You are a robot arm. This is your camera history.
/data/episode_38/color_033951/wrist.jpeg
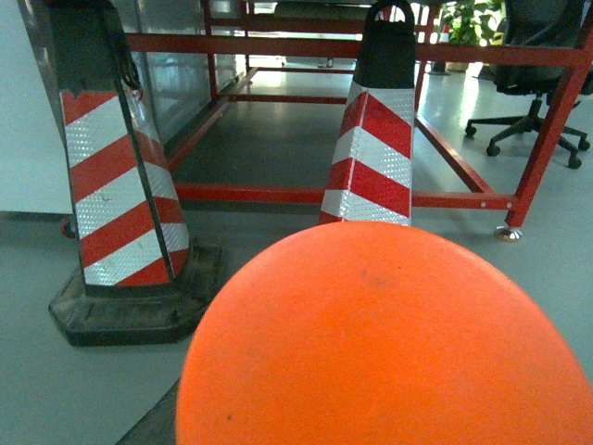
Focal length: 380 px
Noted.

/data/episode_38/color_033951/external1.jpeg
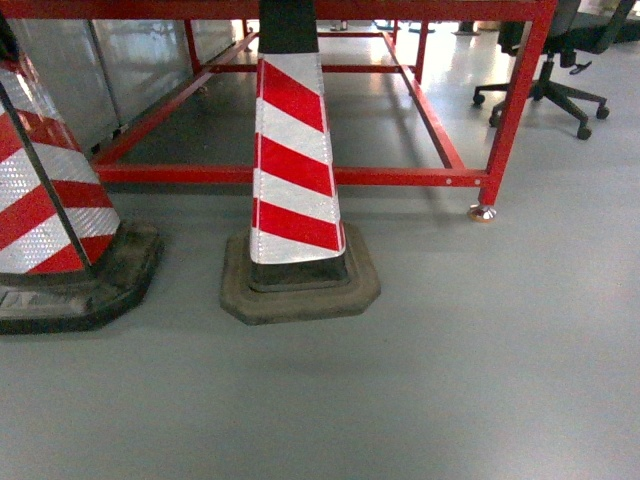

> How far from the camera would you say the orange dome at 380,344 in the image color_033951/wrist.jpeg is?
About 7.3 cm.
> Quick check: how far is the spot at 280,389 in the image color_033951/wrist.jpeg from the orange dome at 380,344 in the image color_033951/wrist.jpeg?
Looks like 2.1 cm.
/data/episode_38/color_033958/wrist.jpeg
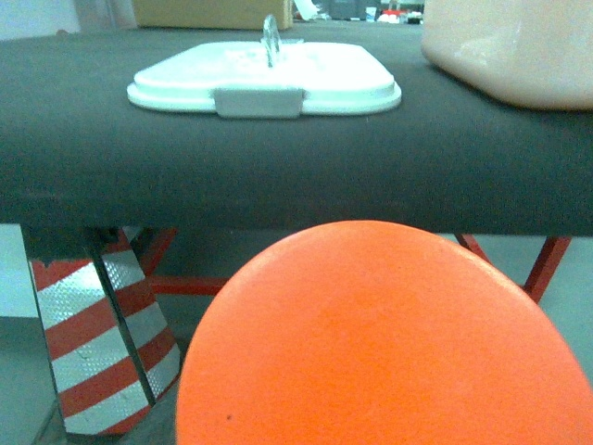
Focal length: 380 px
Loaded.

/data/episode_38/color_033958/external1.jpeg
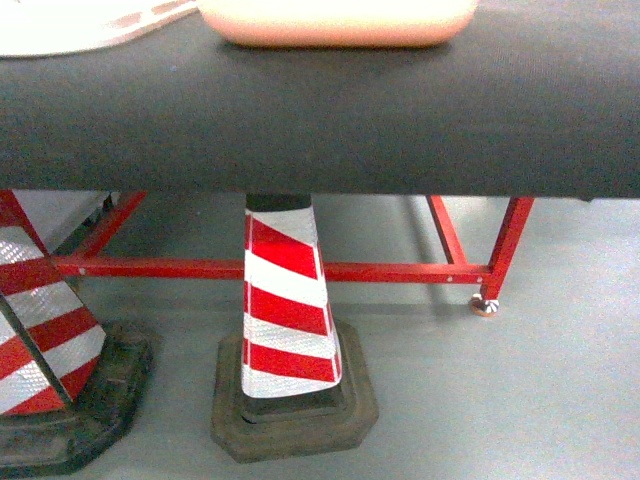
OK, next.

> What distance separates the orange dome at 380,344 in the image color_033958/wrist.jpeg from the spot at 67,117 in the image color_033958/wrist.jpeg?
Close to 31.3 cm.
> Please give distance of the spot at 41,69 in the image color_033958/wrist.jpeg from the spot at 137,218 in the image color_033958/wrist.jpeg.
Best guess: 29.3 cm.
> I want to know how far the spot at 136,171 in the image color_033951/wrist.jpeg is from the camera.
Somewhere near 71.1 cm.
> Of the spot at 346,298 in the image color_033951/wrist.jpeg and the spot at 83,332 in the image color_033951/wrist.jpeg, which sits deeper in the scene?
The spot at 83,332 in the image color_033951/wrist.jpeg is deeper.
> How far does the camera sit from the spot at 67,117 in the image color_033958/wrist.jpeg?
Looks like 28.6 cm.
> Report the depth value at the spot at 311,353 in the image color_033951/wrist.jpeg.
Depth: 7.2 cm.
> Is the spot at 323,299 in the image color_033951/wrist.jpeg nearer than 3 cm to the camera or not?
No.
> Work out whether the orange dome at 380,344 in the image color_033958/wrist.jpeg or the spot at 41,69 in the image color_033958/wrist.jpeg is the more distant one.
The spot at 41,69 in the image color_033958/wrist.jpeg is the more distant one.
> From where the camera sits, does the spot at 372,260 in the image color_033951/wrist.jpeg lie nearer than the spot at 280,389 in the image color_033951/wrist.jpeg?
No.
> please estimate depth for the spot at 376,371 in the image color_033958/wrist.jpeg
6.2 cm from the camera.
